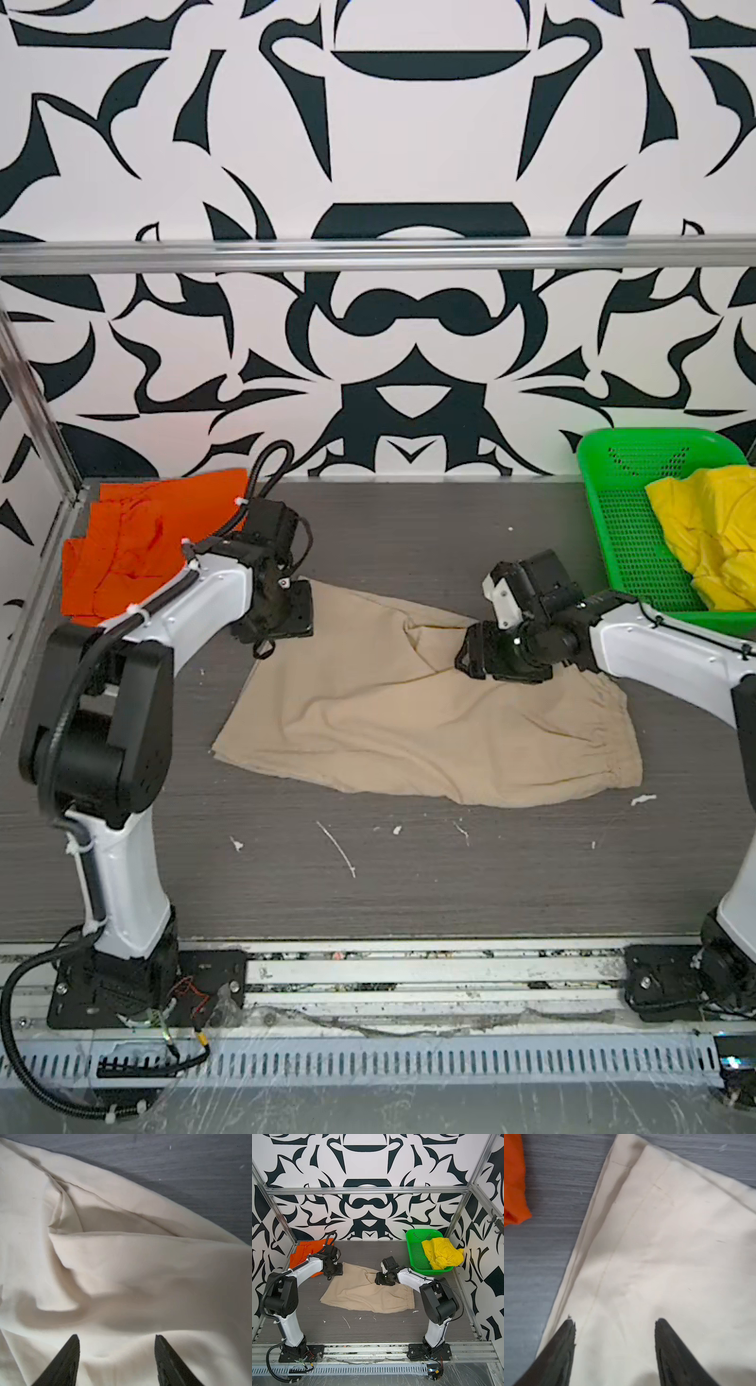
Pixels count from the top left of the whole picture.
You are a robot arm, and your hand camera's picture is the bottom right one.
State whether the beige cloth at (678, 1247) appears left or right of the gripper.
Right.
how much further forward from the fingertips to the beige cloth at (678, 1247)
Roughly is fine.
7cm.
